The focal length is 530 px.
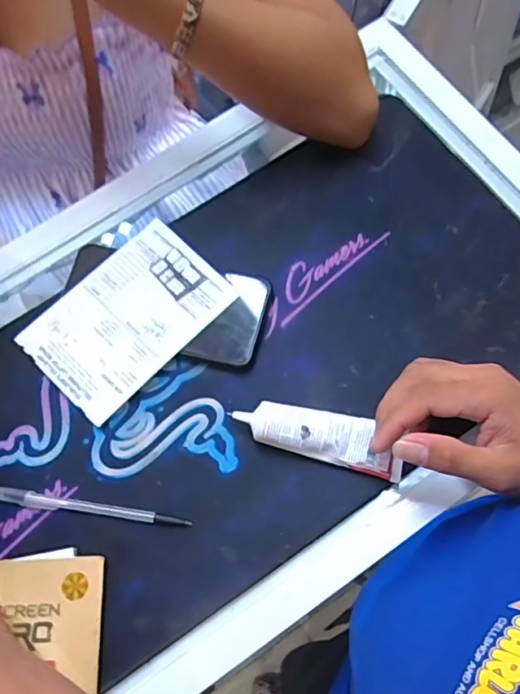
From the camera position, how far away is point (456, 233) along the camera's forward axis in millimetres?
451

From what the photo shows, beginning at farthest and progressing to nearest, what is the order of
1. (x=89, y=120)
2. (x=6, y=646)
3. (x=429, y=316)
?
(x=89, y=120) > (x=429, y=316) > (x=6, y=646)

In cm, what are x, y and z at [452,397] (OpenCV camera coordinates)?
(12.2, 3.4, 31.6)

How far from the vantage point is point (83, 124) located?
0.545 m

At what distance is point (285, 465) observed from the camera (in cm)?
39.4

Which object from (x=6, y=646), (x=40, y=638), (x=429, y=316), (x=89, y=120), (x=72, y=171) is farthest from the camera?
(x=72, y=171)

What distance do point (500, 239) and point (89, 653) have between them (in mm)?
449

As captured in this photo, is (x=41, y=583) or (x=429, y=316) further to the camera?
(x=429, y=316)

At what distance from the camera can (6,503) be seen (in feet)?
1.363

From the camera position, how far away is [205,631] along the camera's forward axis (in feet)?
1.159

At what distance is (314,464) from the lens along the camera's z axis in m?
0.389

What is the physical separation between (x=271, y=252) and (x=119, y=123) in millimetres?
208

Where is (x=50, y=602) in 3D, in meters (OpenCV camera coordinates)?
(-0.148, 0.187, 0.371)

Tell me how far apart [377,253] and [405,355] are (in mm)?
95

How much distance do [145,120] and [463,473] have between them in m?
0.467

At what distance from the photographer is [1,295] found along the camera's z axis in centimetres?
49.8

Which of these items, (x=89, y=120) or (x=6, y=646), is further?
(x=89, y=120)

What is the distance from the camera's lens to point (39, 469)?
1.385ft

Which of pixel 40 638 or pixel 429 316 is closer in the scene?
pixel 40 638

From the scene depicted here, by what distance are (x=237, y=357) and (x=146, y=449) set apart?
0.331ft

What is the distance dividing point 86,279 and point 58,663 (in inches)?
11.53

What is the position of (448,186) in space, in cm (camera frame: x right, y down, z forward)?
(16.7, -13.2, 47.1)

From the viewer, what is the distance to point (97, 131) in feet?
1.822
